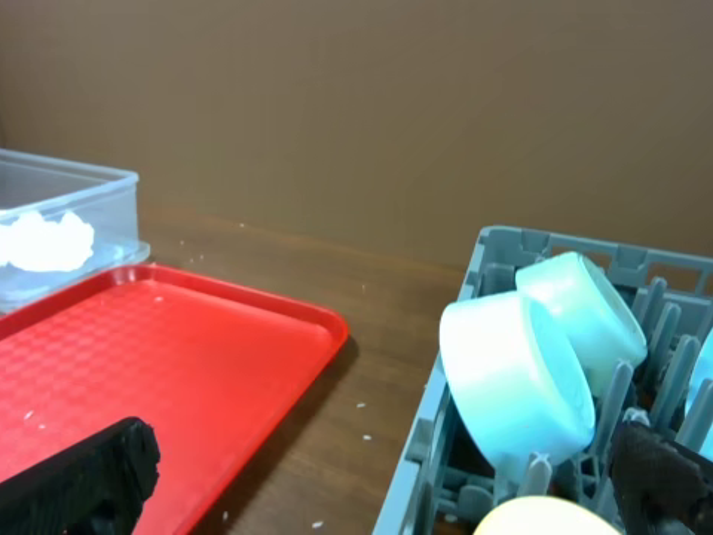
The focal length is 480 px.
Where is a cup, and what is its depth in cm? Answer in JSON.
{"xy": [516, 379], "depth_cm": 25.4}
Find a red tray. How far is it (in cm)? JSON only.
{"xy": [167, 347], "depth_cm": 44.1}
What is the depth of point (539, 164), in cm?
56.1
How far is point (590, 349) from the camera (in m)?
0.336
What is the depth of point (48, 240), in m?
0.493
